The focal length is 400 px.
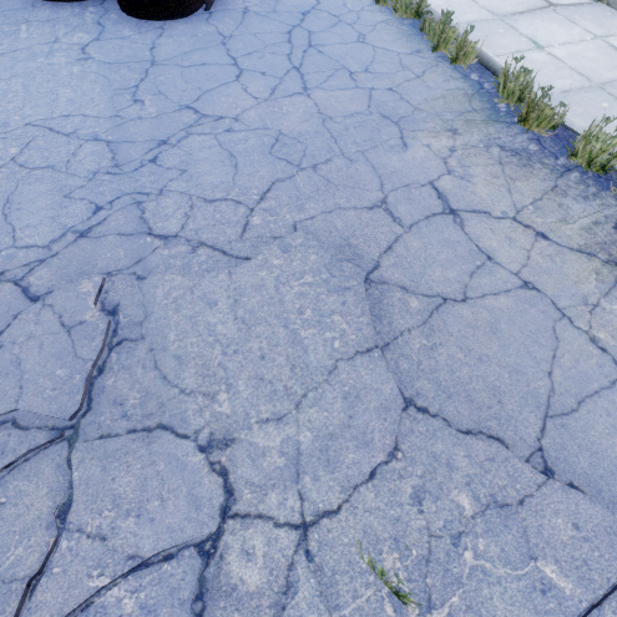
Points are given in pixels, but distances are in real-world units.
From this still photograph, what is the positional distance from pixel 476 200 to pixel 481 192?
0.41 ft

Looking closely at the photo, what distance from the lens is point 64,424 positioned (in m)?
2.47

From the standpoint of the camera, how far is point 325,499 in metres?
2.26

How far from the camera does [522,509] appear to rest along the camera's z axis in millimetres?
2173

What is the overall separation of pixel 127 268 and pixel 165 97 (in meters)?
2.42

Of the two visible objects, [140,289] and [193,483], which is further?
[140,289]

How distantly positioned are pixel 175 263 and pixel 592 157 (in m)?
3.97

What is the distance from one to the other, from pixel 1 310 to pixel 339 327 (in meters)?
2.39

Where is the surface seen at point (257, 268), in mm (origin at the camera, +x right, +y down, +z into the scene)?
(-381, -307, 2995)

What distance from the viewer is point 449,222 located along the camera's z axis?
11.1 feet

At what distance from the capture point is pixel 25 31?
5152 mm

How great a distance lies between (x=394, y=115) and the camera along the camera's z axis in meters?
4.24

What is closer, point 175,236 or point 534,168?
point 175,236

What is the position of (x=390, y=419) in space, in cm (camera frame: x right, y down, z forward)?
(50, 67, 246)

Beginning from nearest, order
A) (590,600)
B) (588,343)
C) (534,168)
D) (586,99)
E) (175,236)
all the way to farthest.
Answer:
(590,600) → (588,343) → (175,236) → (534,168) → (586,99)

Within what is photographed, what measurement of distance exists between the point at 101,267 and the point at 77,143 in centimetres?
168

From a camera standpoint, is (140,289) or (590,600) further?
(140,289)

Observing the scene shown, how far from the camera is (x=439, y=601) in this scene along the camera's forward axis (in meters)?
2.00

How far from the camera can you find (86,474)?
2.28 metres

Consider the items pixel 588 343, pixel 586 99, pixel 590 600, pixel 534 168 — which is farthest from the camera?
pixel 586 99

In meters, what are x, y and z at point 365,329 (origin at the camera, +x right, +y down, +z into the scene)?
(0.40, 0.14, 2.74)

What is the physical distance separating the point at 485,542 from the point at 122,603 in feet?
5.87

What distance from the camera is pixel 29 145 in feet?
12.7
